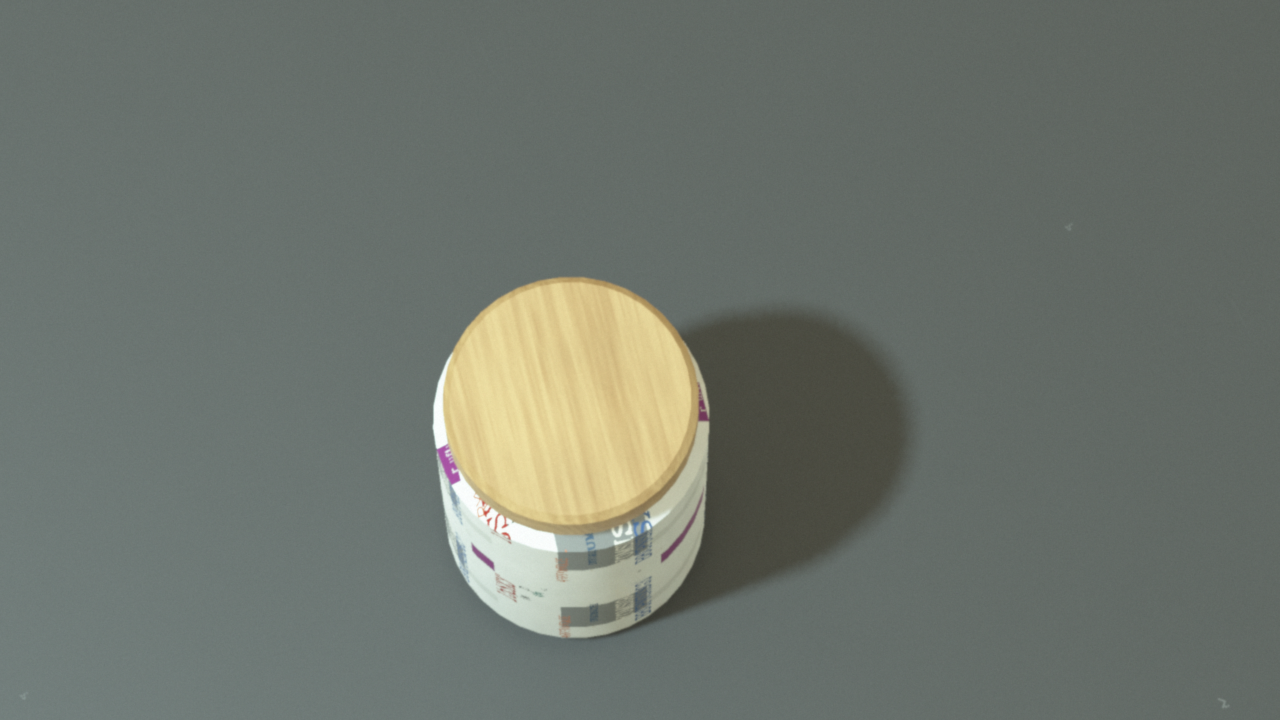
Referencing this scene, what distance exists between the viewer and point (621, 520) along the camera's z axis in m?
1.432

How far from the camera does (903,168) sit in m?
1.580

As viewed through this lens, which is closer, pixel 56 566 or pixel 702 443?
pixel 702 443

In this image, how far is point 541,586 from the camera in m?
1.483

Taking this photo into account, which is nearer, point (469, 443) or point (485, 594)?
point (469, 443)

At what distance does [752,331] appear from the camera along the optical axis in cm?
156.8

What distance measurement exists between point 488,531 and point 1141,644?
0.668ft

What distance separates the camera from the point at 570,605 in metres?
1.500

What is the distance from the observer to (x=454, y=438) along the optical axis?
56.29 inches

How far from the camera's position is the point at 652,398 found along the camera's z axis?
143.2cm

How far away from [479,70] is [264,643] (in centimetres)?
17.6

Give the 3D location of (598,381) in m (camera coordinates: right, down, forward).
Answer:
(-0.011, 0.005, 1.433)

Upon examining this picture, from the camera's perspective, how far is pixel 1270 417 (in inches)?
61.46

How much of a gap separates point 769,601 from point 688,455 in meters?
0.120

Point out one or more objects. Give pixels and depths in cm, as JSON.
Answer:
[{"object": "jar", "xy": [572, 456], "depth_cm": 142.8}]

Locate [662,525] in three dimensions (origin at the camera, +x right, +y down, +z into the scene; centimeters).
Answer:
(0.6, 4.3, 145.1)

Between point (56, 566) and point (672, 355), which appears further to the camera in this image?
point (56, 566)

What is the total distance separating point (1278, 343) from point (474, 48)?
0.242 meters
